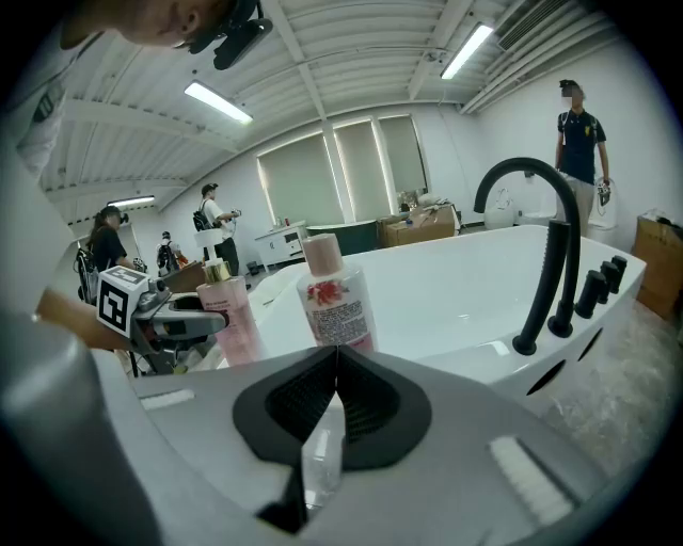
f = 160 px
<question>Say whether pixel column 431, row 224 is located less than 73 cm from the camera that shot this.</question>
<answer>No</answer>
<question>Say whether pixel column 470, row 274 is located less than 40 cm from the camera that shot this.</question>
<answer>No</answer>
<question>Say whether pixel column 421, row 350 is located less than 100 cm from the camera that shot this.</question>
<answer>Yes</answer>
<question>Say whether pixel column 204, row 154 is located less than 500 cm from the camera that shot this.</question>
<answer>Yes</answer>
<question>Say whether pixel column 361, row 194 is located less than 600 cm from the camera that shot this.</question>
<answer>Yes</answer>
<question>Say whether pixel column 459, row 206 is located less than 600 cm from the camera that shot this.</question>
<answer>Yes</answer>
